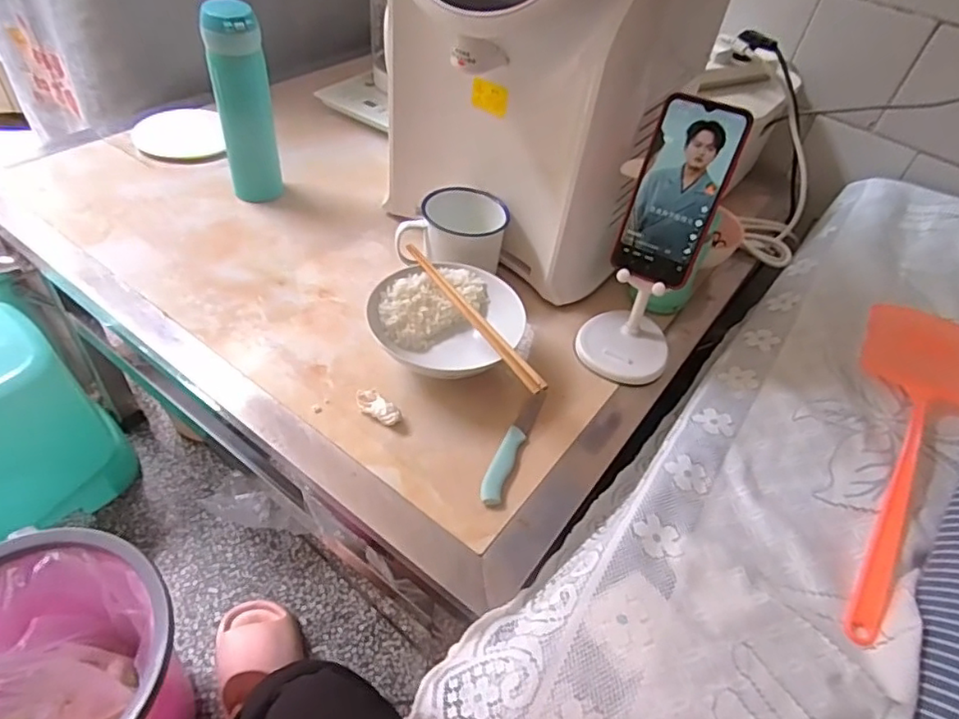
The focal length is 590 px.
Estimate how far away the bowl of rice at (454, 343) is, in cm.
60.1
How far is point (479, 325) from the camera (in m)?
0.568
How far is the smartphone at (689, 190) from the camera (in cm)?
53.6
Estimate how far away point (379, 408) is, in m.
0.546
